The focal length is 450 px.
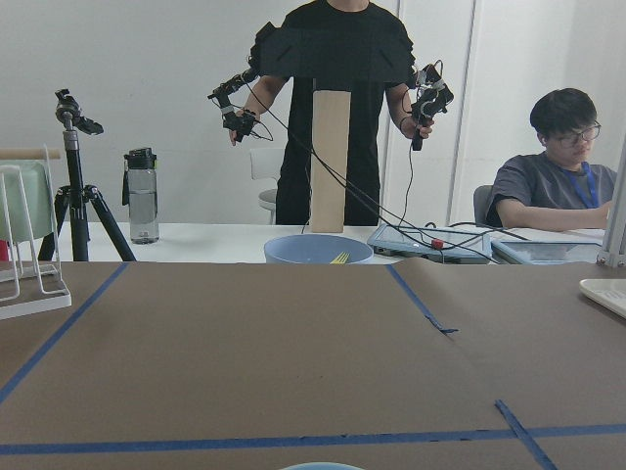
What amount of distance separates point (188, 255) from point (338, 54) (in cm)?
64.2

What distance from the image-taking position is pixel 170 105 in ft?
7.726

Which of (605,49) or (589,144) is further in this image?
(605,49)

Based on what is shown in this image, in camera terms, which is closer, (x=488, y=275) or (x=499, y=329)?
(x=499, y=329)

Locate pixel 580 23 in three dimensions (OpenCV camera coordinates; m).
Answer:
(1.488, -1.191, 2.520)

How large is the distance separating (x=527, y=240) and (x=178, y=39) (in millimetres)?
1919

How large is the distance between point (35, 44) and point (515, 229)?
230.9 cm

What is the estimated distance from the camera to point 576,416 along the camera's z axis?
0.365 m

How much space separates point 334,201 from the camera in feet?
4.202

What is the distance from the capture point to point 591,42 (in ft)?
8.382

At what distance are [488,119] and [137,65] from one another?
6.293ft

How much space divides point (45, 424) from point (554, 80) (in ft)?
9.618

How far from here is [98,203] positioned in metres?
0.831

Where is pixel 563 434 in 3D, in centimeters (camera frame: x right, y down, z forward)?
(19.1, 15.0, 34.5)

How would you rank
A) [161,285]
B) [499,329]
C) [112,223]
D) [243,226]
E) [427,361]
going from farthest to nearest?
[243,226]
[112,223]
[161,285]
[499,329]
[427,361]

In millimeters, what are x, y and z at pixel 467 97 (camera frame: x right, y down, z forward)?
(858, -784, 2545)

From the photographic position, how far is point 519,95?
2584mm

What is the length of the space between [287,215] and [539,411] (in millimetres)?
1241

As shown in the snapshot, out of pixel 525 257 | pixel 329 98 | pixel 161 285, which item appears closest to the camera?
pixel 161 285

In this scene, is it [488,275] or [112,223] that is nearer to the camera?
[488,275]

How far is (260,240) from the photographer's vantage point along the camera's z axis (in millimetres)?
1200

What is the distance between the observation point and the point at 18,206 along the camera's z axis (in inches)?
19.98

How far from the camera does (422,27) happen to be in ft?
7.957
